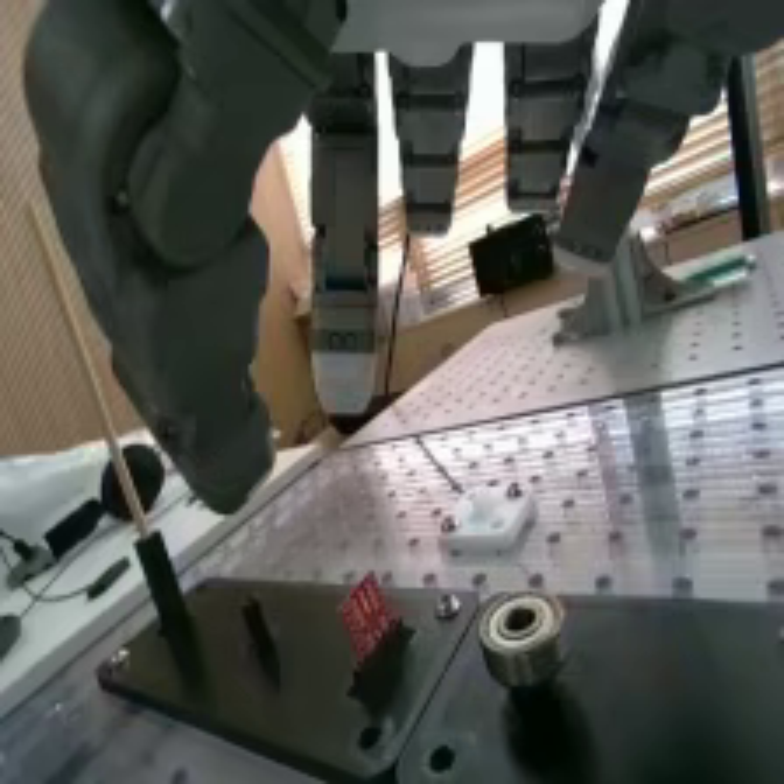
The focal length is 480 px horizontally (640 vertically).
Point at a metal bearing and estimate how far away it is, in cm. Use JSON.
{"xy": [519, 631], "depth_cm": 13.9}
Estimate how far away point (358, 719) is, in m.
0.151
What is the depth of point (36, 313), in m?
2.143
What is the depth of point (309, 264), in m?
3.658
